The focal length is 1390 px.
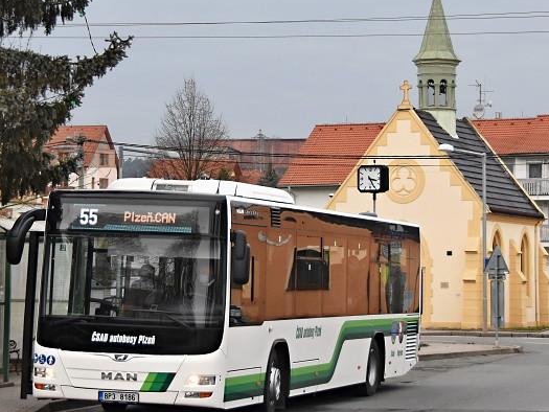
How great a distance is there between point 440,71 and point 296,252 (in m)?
44.4

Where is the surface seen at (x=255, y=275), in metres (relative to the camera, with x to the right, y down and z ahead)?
(-0.23, 0.86, 17.29)

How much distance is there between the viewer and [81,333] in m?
16.3

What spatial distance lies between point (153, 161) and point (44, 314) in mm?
50006

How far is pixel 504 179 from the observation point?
6068cm

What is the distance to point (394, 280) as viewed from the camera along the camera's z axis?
23.4m

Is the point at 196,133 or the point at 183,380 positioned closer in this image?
the point at 183,380

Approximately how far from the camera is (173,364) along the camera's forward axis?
16.0 metres

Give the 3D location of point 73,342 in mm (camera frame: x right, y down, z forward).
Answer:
(-2355, 1601, 16348)

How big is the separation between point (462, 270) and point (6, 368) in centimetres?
3556

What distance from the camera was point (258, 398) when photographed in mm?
17312

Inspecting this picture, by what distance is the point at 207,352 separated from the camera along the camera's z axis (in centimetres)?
1609

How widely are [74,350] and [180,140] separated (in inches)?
1699

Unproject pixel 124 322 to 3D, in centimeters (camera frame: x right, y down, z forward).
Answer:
(-174, 135, 1618)

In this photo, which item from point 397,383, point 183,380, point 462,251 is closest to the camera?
point 183,380

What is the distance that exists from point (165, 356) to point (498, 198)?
141 ft

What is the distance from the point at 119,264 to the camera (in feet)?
53.8

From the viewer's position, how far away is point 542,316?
5886 centimetres

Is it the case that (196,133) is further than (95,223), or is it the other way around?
(196,133)

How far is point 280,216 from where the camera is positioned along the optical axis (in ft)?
60.2

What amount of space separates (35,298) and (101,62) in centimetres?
445

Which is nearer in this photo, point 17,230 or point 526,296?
point 17,230

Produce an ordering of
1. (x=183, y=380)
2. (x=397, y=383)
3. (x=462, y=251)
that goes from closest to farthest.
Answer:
1. (x=183, y=380)
2. (x=397, y=383)
3. (x=462, y=251)
